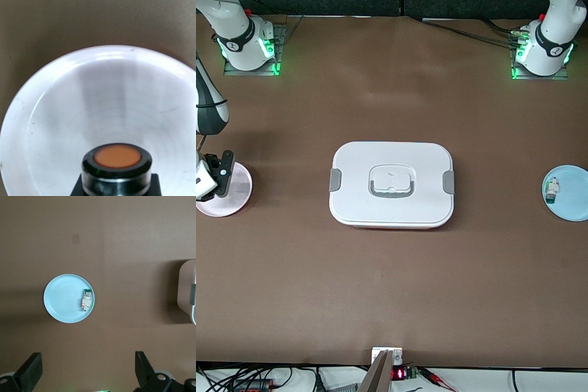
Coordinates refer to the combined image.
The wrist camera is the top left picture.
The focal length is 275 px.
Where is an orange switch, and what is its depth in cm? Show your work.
Location: (117, 164)
Endpoints: (94, 156), (141, 156)
Size in pixels = 141 - 94 = 47 px
Physical size: about 2.4 cm
Distance from the camera = focal length * physical size / size in pixels = 275 * 2.4 / 47 = 14.0 cm
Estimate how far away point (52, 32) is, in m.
0.20
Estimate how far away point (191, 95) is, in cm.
20.0
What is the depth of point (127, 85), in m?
0.20
